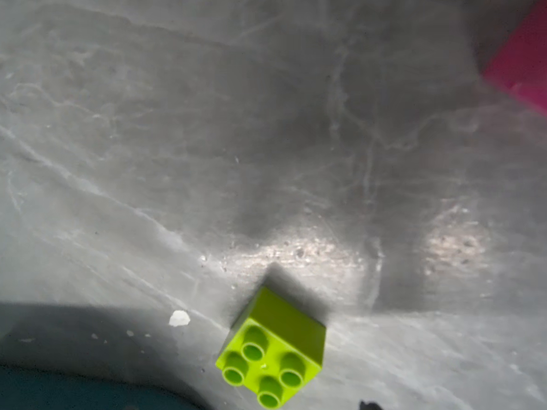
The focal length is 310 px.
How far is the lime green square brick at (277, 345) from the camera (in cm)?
12.2
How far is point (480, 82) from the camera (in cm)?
7.8
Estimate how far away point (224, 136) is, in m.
0.10
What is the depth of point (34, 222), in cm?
15.1
